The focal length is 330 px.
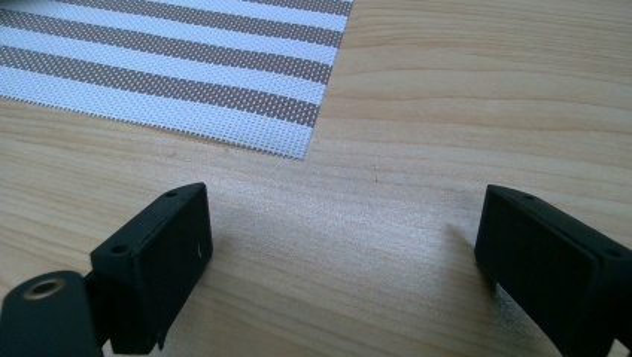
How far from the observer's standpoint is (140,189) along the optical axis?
4.33 inches

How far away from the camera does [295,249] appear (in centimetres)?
10.0

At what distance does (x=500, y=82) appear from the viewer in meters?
0.134

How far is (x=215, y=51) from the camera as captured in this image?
142 mm

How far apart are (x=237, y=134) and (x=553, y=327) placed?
0.347 feet

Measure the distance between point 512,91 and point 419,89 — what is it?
0.125ft

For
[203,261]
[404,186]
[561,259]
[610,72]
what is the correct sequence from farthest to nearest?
[610,72] → [404,186] → [203,261] → [561,259]

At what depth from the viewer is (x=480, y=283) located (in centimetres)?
9.6

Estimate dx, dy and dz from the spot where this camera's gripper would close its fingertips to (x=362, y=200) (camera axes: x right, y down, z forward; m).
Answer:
(0.007, 0.001, -0.004)

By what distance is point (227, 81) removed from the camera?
134mm

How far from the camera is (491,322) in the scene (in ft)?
0.297

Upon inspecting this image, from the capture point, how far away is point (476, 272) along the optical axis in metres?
0.097

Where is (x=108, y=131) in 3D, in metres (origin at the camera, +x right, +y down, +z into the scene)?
(-0.078, -0.018, 0.122)

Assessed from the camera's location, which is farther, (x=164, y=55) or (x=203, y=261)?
(x=164, y=55)

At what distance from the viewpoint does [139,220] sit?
6.5 centimetres

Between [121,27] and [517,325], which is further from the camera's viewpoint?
[121,27]

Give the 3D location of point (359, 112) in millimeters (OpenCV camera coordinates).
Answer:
(17, -26, 126)

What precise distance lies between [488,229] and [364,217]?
0.036 m

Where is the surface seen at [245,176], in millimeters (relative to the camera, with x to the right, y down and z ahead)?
(-24, -1, 113)

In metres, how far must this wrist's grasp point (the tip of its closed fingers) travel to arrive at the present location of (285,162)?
0.023

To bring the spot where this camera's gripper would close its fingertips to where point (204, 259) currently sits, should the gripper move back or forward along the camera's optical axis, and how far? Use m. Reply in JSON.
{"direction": "back", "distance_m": 0.023}

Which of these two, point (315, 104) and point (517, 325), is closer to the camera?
point (517, 325)

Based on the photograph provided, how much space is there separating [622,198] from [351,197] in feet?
0.301

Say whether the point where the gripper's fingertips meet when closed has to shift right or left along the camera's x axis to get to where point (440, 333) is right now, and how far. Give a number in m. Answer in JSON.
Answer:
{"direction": "right", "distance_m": 0.026}

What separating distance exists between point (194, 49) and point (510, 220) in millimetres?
137

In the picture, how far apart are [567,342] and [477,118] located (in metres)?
0.086

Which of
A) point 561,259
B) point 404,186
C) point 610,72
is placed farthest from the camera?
point 610,72
